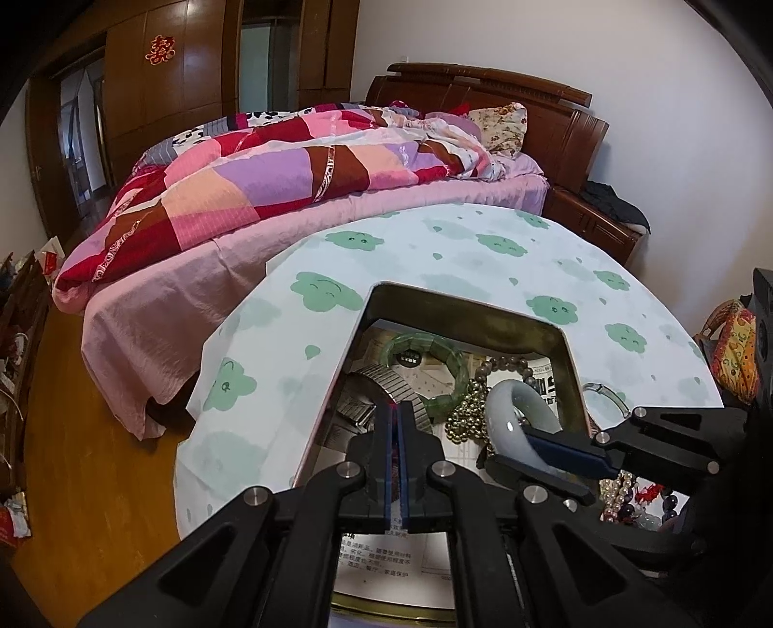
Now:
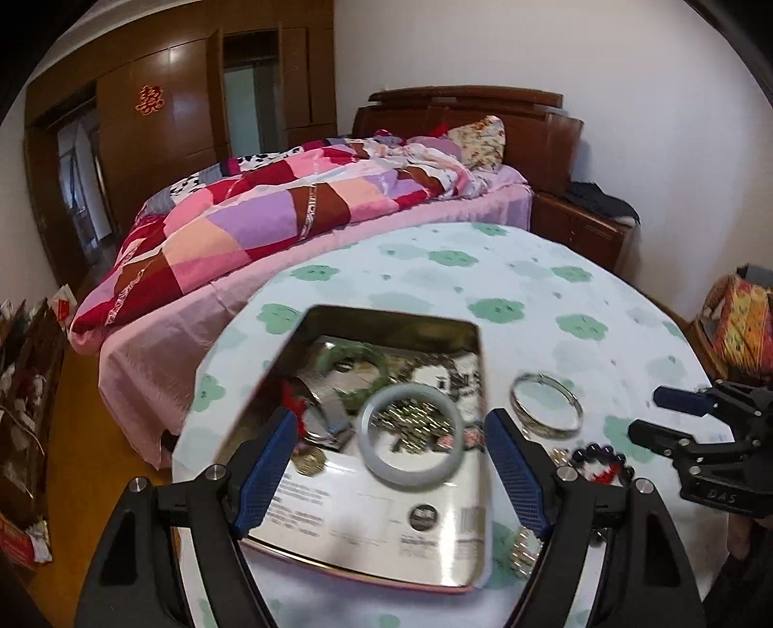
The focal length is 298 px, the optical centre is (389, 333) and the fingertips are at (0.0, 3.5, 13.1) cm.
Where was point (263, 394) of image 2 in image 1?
[334, 392]
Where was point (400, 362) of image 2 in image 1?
[472, 360]
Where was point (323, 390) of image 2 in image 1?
[399, 390]
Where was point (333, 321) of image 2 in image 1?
[395, 303]
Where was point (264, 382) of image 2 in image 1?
[338, 377]
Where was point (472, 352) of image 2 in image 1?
[546, 356]
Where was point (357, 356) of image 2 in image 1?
[424, 349]
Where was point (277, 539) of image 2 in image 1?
[359, 587]
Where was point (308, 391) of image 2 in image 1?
[379, 390]
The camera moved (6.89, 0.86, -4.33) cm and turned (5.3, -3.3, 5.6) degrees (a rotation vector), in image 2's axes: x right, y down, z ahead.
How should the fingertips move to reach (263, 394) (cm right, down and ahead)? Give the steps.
Same point in image 1: (334, 392)
Lens distortion: too large to triangulate
Estimated depth ≈ 18.5 cm
Right of the camera ≈ -8.5 cm
Down from the camera ≈ 4.2 cm
From the fingertips = (right, down, depth) − fingertips = (-8.5, 4.2, 18.5) − (0.0, 3.5, 13.1) = (-8.5, 0.7, 5.4) cm
Between the fingers? no
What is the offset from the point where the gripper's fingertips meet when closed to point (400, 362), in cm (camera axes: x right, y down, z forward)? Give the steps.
Same point in image 1: (472, 360)
Lens distortion: small
Corrected for the turn = (472, 360) rotated by (-5.3, 3.3, -5.6) degrees = (496, 379)
Shift in x = 496 − 400 = 96 px
Pixels from centre = 496 − 389 = 107 px
Depth = (focal length × move right − pixels from centre × move ahead) / shift = (298 × 6.89 − 107 × (-4.33)) / 96 = (2053.22 − (-463.31)) / 96 = 2516.53 / 96 = 26.2 cm
Right of the camera = (x − centre x) × depth / focal length = (400 − 389) × 26.2 / 298 = 1.0 cm
Down from the camera = (y − centre y) × depth / focal length = (362 − 333) × 26.2 / 298 = 2.5 cm
From the fingertips = (right, down, depth) − fingertips = (1.0, 2.5, 26.2) − (0.0, 3.5, 13.1) = (1.0, -1.0, 13.1) cm
Between the fingers? no
